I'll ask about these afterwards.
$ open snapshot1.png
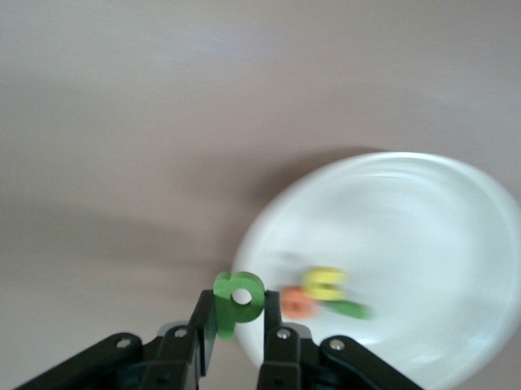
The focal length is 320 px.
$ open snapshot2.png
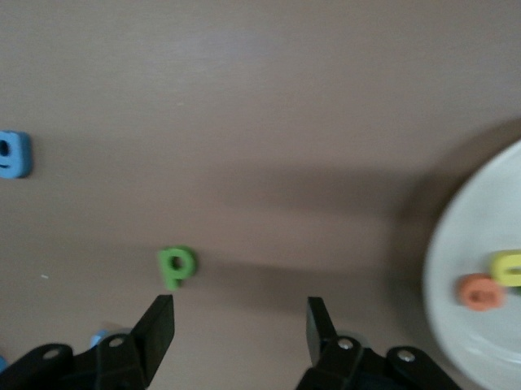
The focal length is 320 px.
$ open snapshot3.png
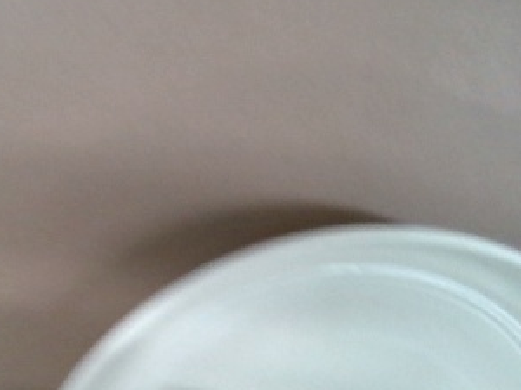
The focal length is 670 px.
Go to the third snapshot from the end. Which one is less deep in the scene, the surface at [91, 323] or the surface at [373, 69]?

The surface at [373, 69].

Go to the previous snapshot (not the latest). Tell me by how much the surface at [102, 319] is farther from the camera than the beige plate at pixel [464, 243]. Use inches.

Around 1.5 inches.

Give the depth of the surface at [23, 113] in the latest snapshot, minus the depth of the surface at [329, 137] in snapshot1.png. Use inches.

-1.1 inches.

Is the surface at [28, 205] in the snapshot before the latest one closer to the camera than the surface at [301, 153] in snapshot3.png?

No.

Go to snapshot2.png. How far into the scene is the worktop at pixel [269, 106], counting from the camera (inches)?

Around 8.0 inches.

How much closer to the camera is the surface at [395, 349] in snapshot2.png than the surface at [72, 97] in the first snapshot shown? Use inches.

3.5 inches.

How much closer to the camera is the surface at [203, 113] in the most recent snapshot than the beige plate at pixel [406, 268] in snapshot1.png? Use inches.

1.7 inches.

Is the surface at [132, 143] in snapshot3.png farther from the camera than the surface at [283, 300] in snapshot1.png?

No.

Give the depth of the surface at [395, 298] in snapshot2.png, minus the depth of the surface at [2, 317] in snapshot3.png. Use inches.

1.5 inches.

